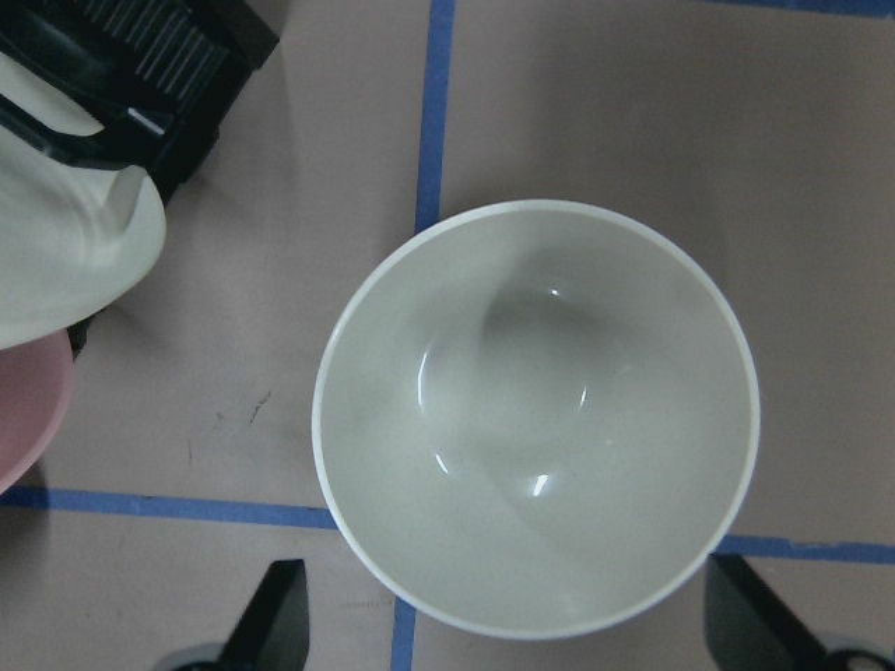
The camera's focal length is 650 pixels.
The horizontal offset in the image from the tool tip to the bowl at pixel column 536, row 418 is 2.4 centimetres right.
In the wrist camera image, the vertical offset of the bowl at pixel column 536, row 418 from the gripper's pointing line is 1.0 centimetres up.
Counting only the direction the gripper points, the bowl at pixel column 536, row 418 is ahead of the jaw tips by 11.9 centimetres.
